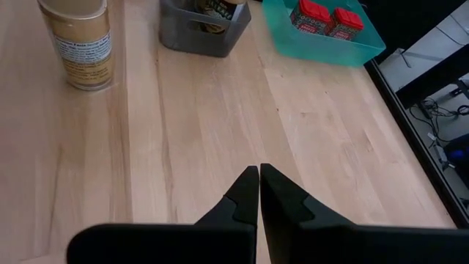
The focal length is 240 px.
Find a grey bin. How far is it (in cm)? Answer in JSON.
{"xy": [183, 37], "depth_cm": 37.1}
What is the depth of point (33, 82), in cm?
28.7
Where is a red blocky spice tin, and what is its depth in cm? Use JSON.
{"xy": [346, 26], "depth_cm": 50.1}
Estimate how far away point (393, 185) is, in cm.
42.5
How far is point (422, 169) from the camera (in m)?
0.477
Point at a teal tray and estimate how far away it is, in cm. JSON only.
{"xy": [300, 45], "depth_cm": 47.0}
